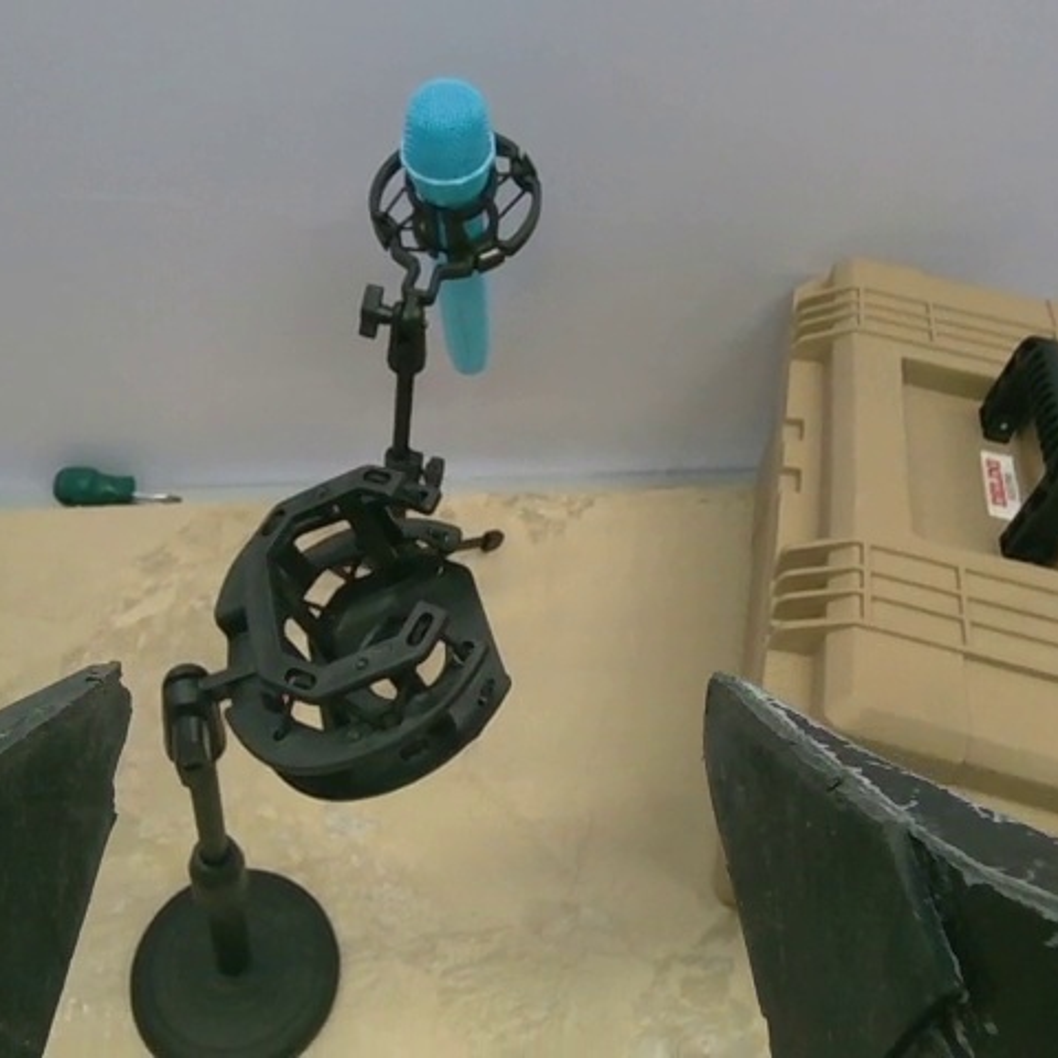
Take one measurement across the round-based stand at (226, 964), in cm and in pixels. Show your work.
Real size ≈ 10.8 cm
Opposite edges: (133, 964), (338, 964)
Apparent size = 338 - 133 = 205 px
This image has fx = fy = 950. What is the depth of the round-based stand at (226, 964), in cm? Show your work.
Distance from the camera = focal length · real size / apparent size = 950 · 10.8 / 205 = 50.0 cm
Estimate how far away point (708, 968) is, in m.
0.538
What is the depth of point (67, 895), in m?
0.122
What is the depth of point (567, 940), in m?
0.542
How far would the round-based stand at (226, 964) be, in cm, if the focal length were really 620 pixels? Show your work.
Distance from the camera = focal length · real size / apparent size = 620 · 10.8 / 205 = 32.7 cm
